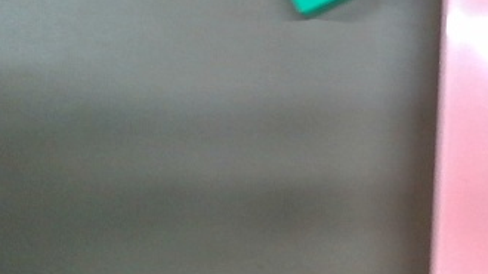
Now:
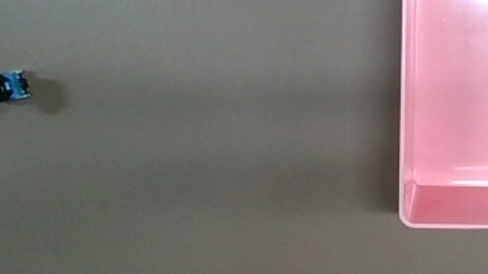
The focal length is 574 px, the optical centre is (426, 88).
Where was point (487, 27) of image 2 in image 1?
out of view
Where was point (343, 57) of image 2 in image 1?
[357, 159]
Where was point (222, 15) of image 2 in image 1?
[211, 105]
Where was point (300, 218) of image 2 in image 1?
out of view
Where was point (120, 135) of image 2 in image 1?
[76, 248]
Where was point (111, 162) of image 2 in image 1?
out of view
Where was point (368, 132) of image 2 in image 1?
[384, 251]
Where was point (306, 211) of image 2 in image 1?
out of view
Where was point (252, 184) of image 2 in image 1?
out of view
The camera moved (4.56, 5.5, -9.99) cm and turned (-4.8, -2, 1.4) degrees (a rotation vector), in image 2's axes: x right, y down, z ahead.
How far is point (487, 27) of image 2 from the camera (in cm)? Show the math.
Same point in image 1: out of view, so can't triangulate
Depth by eye: about 60.6 cm
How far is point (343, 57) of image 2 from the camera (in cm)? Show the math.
Same point in image 1: (357, 159)
Lens distortion: small
Without the rotation = (357, 159) rotated by (4.8, 2, -1.4) degrees = (379, 112)
Shift in y = 112 - 57 = 55 px
Pixels from centre = 112 - 88 = 24 px
Depth = (focal length * move down - pixels from centre * move ahead) / shift = (574 * 5.5 - 24 * (-9.99)) / 55 = (3157 - (-239.76)) / 55 = 3396.76 / 55 = 61.8 cm
